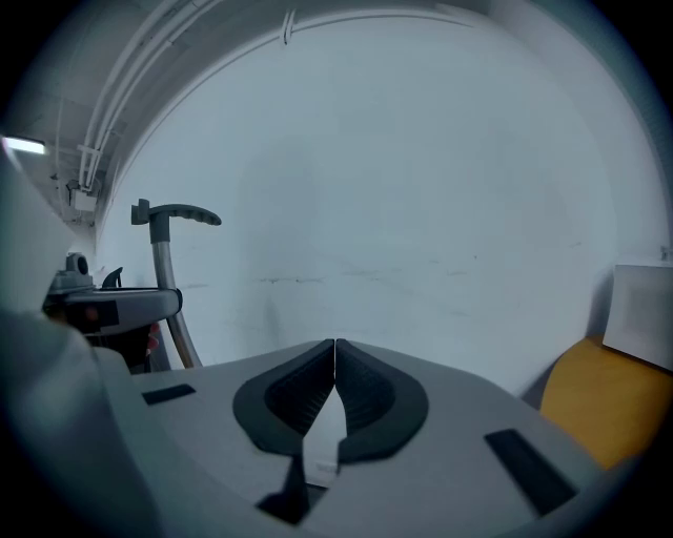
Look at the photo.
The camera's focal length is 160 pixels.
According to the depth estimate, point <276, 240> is 0.285 m from the camera.
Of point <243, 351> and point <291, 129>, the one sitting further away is point <243, 351>.
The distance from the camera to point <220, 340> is 0.330 m.
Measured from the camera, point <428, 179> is 0.230 m away.
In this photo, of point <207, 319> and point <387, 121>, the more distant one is point <207, 319>.
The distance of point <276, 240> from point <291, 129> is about 0.246 m.
